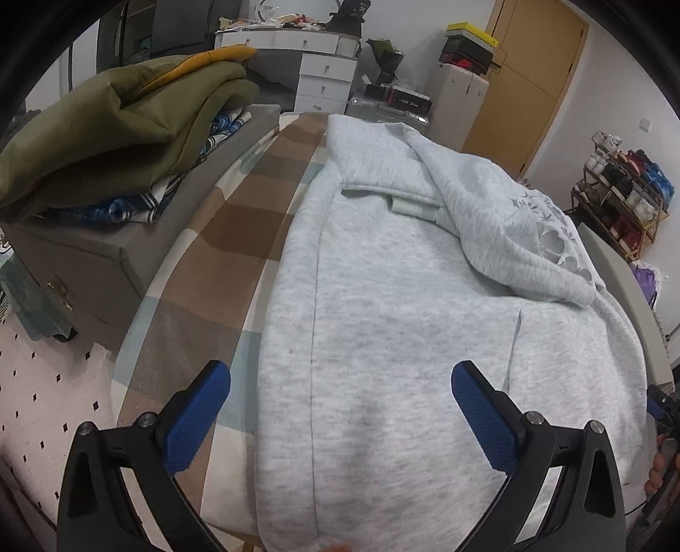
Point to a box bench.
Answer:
(98,259)

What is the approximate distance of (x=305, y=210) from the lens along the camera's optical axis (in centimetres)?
19.4

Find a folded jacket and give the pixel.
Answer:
(111,123)

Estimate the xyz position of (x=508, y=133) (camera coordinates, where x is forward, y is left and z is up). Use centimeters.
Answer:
(163.7, -148.0, 137.6)

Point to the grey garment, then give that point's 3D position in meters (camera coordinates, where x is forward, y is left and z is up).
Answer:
(382, 319), at (0.155, -0.026, -0.018)

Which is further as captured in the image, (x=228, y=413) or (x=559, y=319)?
(x=559, y=319)

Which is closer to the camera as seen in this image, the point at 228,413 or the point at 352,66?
the point at 228,413

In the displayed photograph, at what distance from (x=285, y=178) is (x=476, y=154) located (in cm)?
232.0

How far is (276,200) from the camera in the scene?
24.0 centimetres

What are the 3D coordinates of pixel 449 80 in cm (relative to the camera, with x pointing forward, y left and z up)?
(110.6, -66.3, 127.1)

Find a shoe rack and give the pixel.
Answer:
[625,195]

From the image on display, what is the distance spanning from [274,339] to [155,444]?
8.5cm

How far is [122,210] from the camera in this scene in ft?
0.400

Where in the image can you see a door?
(527,80)

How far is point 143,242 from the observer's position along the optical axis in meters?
0.143

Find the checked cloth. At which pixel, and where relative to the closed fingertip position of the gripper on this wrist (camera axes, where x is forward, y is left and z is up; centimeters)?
[238,221], offset (7.9, 8.7, 9.4)

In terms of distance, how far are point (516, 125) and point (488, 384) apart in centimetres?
255.5

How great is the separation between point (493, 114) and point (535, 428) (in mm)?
2455

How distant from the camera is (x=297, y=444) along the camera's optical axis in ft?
0.357

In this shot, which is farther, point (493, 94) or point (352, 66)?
point (493, 94)

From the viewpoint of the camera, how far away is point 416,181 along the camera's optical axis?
271 mm

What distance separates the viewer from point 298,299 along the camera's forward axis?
5.83 inches

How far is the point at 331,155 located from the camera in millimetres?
283
